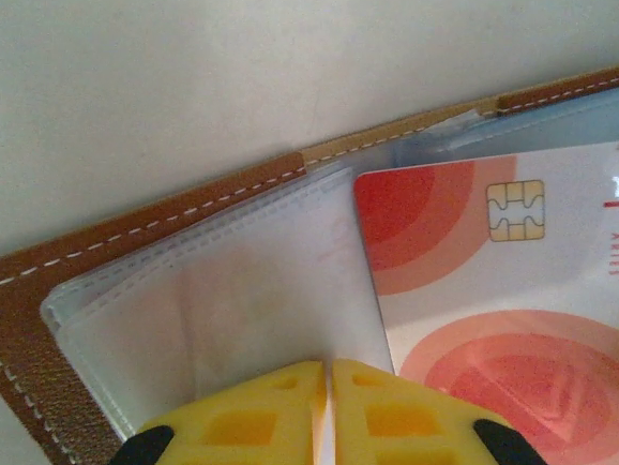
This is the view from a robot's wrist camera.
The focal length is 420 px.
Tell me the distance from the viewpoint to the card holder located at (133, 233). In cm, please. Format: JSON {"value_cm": 7.0}
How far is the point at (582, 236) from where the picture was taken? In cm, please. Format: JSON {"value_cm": 7.6}
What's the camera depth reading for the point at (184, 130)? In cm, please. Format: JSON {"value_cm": 6.9}
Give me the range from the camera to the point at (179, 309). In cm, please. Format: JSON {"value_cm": 7.3}
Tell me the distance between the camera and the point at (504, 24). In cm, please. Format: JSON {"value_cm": 8.6}
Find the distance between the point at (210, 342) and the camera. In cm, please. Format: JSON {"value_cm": 7.7}
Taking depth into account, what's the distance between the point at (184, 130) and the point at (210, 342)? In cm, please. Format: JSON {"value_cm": 3.8}
